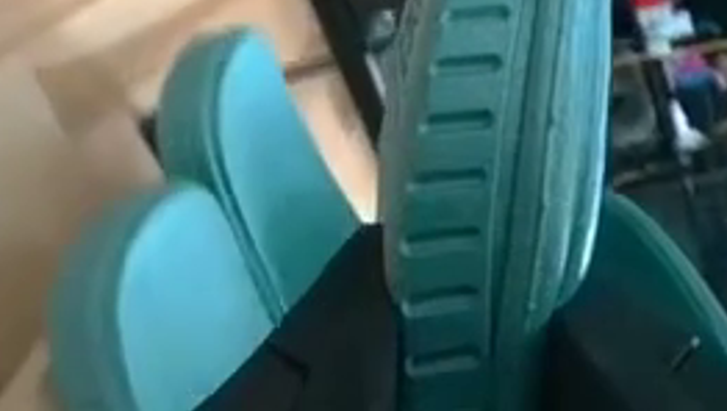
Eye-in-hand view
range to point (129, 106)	40.7 cm.
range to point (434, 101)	8.8 cm.
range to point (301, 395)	7.0 cm.
